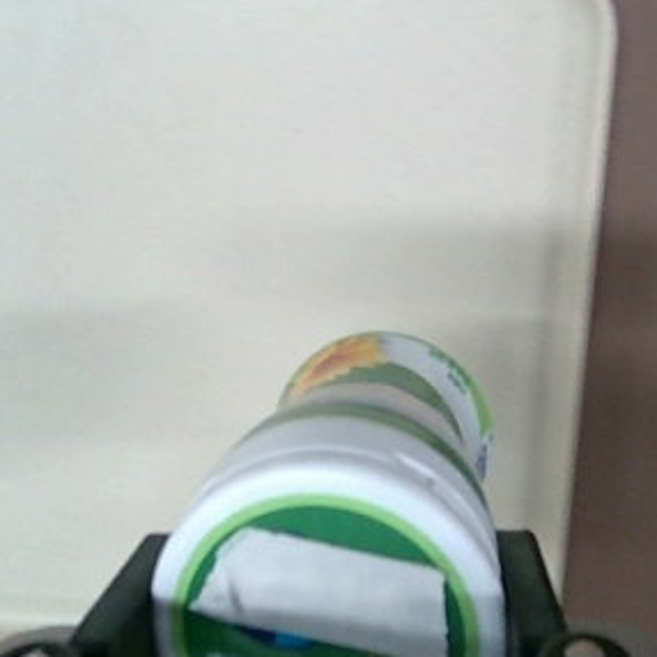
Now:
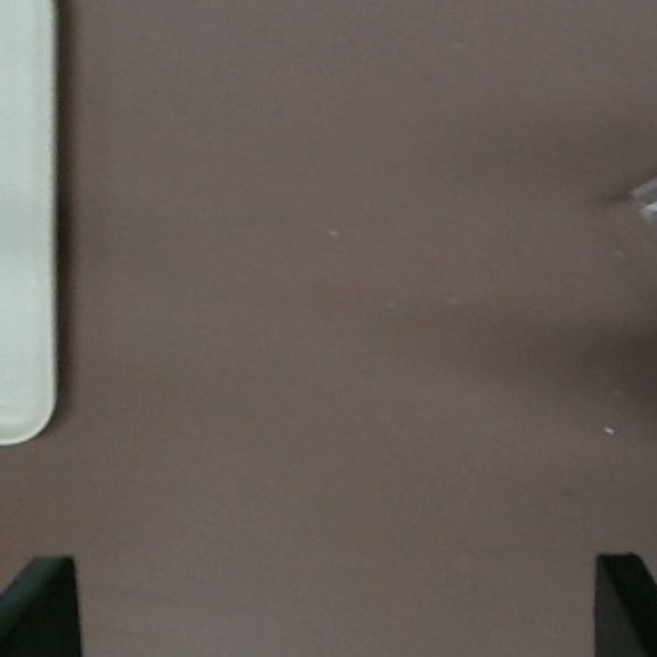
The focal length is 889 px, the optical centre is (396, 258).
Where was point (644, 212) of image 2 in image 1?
out of view
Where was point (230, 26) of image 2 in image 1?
out of view
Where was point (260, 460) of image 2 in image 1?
out of view
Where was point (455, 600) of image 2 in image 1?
out of view
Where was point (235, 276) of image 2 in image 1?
out of view
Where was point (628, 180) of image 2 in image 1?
out of view
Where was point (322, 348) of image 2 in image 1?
out of view
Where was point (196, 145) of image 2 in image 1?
out of view
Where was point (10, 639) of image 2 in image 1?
on the gripper
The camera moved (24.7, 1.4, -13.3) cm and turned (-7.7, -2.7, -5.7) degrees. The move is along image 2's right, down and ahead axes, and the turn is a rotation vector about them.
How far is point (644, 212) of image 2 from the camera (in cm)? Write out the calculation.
Match in image 1: out of view, so can't triangulate
Depth ≈ 41.7 cm
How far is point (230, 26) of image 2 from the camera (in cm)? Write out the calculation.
Match in image 1: out of view, so can't triangulate
Depth ≈ 40.5 cm
